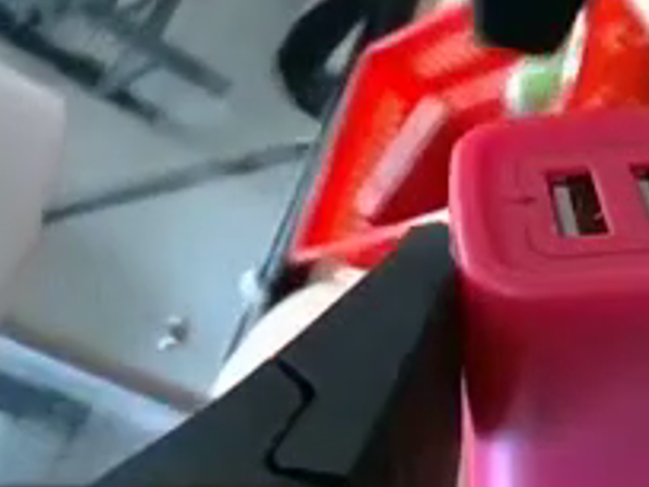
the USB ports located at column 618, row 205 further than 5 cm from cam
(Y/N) Y.
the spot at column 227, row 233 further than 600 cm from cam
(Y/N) N.
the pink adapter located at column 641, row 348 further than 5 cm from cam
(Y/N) Y.
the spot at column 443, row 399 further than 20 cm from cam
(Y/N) N.
